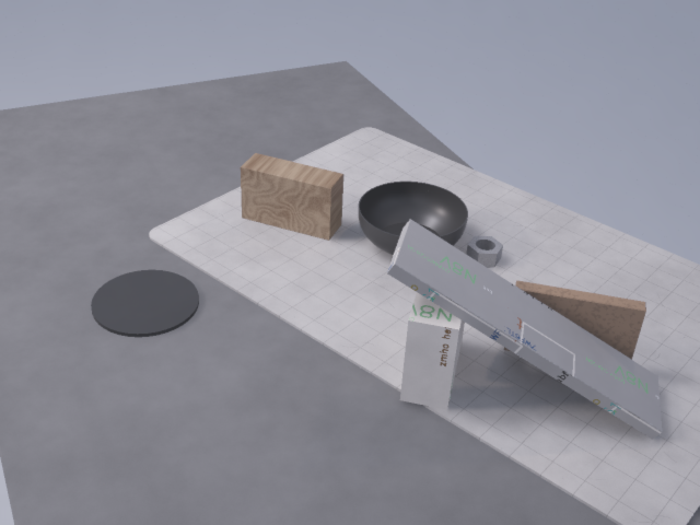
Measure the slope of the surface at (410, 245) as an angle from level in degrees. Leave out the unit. 27
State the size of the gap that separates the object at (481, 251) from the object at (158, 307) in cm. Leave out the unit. 27.6
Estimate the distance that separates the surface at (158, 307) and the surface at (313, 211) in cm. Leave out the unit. 19.5
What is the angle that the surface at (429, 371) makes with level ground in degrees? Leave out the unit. 90
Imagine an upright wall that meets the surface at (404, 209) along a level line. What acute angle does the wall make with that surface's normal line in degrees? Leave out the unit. 46
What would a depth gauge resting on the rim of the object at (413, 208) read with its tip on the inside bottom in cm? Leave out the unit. 3.9
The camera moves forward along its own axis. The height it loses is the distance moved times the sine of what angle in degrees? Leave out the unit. 35
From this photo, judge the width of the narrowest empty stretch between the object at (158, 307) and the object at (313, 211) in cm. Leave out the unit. 12.0
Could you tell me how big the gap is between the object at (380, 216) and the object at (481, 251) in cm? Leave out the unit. 1.0
